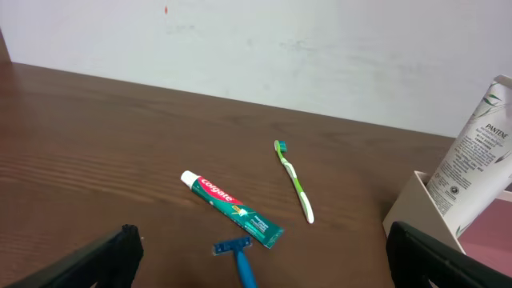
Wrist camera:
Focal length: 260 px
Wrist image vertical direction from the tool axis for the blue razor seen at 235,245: down
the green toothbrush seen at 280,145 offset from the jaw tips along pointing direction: 13.2 inches
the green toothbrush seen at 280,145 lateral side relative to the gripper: right
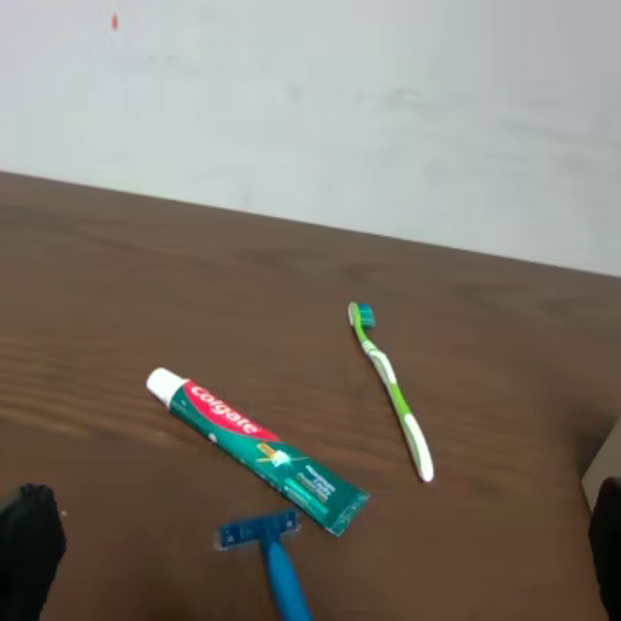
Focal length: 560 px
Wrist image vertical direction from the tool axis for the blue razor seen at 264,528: down
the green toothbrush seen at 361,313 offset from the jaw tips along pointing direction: 13.2 inches
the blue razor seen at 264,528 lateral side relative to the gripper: left
